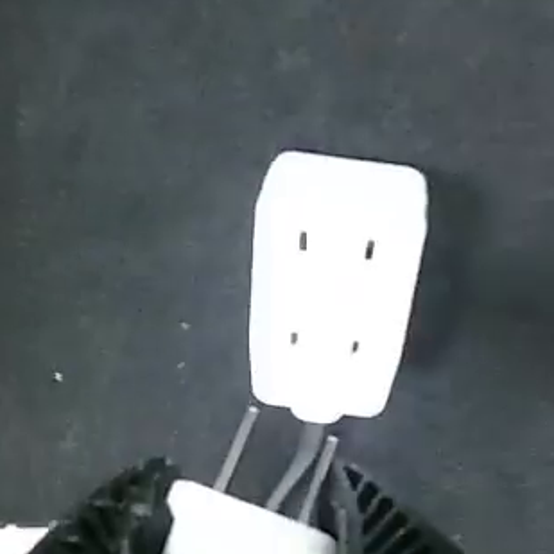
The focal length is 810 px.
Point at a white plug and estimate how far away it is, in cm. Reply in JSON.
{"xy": [339, 221], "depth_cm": 14.4}
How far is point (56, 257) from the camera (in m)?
0.18
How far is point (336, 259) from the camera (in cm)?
14.8
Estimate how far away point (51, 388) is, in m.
0.21
